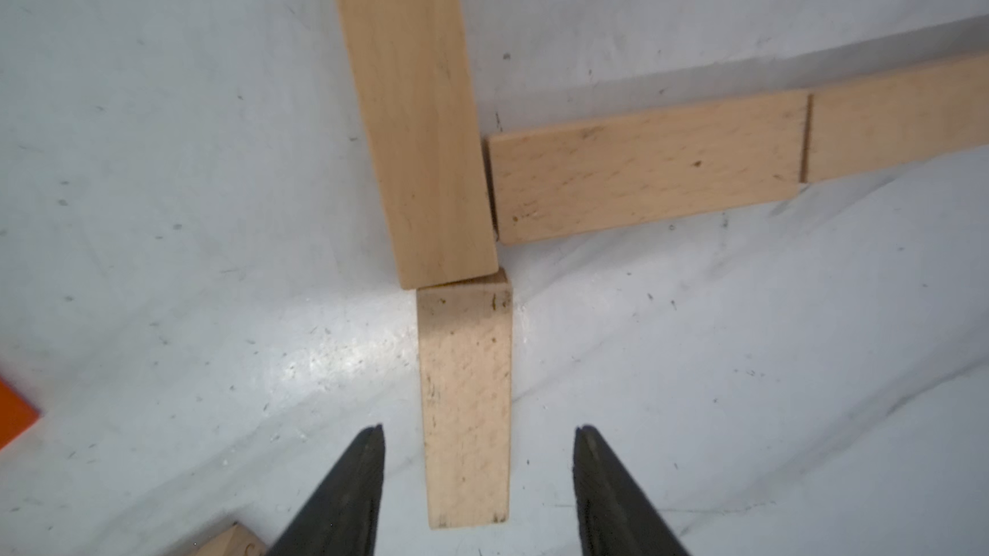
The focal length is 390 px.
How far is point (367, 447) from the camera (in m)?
0.085
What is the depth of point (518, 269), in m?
0.126
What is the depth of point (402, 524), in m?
0.150
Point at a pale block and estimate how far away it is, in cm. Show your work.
Pixel: (464, 396)
Edges: (421, 401), (511, 398)
Span in pixels = √((511 − 421)² + (401 − 398)²) = 90 px
Real span ≈ 2.8 cm
Depth = focal length × real span ÷ span in pixels = 390 × 2.8 ÷ 90 = 12.1 cm
